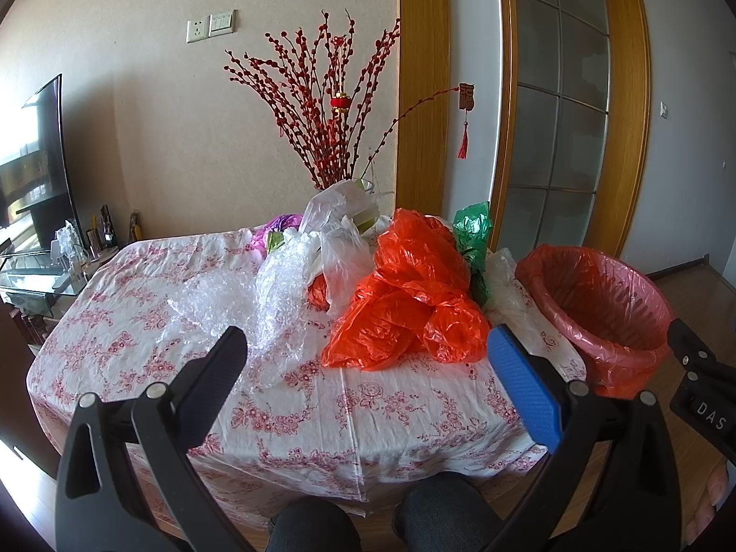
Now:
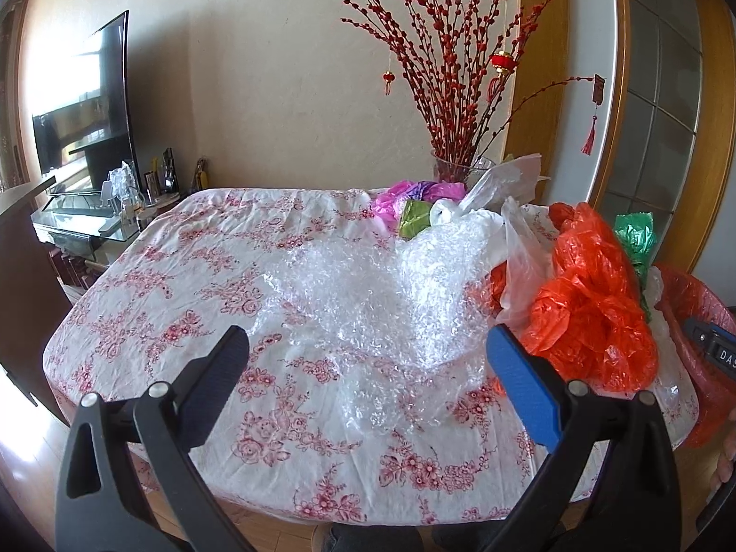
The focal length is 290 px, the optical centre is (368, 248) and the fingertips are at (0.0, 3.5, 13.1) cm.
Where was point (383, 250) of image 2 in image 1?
[251, 274]
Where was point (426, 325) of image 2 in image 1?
[265, 321]
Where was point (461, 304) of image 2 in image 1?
[289, 303]
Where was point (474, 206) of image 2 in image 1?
[309, 229]
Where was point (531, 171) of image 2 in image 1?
[354, 193]
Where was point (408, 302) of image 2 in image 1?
[258, 307]
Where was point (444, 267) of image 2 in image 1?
[279, 279]
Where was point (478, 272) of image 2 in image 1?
[303, 279]
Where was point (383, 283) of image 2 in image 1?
[245, 296]
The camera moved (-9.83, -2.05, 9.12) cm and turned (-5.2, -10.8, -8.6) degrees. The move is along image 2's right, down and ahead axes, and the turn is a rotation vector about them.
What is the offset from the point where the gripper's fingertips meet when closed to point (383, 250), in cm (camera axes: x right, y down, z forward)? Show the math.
Match in image 1: (251, 274)
Lens distortion: too large to triangulate
Depth ≈ 29.7 cm
Right of the camera = (x − centre x) × depth ÷ focal length = (383 − 368) × 29.7 ÷ 290 = 1.5 cm
Down from the camera = (y − centre y) × depth ÷ focal length = (250 − 248) × 29.7 ÷ 290 = 0.2 cm
From the fingertips = (right, down, depth) − fingertips = (1.5, 0.2, 29.7) − (0.0, 3.5, 13.1) = (1.5, -3.3, 16.6) cm
Would closing now pinch that exact spot? no
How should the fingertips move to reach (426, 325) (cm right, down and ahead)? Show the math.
Match in image 1: (265, 321)
Lens distortion: too large to triangulate
Depth ≈ 20.4 cm
Right of the camera ≈ 4.2 cm
Down from the camera ≈ 5.6 cm
From the fingertips = (right, down, depth) − fingertips = (4.2, 5.6, 20.4) − (0.0, 3.5, 13.1) = (4.2, 2.1, 7.3) cm
Would closing now pinch that exact spot? no
